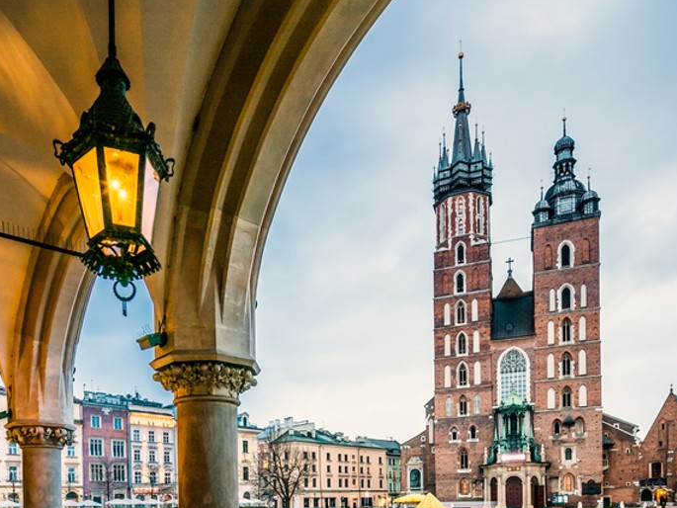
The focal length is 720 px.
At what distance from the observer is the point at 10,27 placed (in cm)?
695

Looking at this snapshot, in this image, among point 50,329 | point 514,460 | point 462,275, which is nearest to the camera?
point 50,329

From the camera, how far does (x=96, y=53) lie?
6399 mm

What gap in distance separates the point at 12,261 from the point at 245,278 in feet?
19.3

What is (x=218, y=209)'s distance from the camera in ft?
21.0

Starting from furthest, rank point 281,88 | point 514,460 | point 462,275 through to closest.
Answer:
point 462,275, point 514,460, point 281,88

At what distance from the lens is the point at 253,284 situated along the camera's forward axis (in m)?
6.77

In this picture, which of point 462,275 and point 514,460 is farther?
point 462,275

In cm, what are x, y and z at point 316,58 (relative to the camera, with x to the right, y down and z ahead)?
(-18, -158, 586)

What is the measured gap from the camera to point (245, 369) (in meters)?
6.45

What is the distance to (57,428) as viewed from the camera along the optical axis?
1038 cm

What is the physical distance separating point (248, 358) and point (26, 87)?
3.88m

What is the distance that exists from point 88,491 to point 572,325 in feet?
144

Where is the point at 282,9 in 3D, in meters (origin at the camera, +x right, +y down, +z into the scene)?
(-0.46, -1.97, 5.80)

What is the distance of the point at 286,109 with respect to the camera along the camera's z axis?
6.11 m

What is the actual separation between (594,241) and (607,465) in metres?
19.0

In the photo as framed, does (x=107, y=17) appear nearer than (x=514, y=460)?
Yes

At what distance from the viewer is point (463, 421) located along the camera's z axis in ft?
205

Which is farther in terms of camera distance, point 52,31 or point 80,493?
point 80,493

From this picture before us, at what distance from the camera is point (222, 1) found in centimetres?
585

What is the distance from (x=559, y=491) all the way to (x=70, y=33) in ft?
187

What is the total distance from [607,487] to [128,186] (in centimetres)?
6528

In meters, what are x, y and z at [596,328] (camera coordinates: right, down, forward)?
(20.32, 5.91, 58.65)
